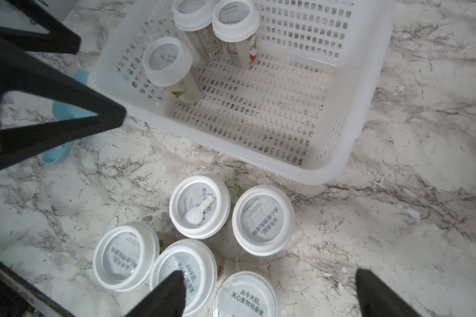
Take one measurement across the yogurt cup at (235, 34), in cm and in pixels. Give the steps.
Real span ≈ 6.0 cm
Opposite edges: (215, 34), (256, 34)
Apparent span = 256 − 215 = 41 px
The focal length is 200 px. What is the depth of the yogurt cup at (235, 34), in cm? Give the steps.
Distance from the camera = focal length × real span / apparent span = 200 × 6.0 / 41 = 29.3 cm
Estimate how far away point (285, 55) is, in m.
0.356
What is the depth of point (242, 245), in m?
0.211
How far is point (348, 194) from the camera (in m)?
0.283
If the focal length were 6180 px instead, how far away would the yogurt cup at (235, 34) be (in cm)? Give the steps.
Distance from the camera = focal length × real span / apparent span = 6180 × 6.0 / 41 = 904.4 cm
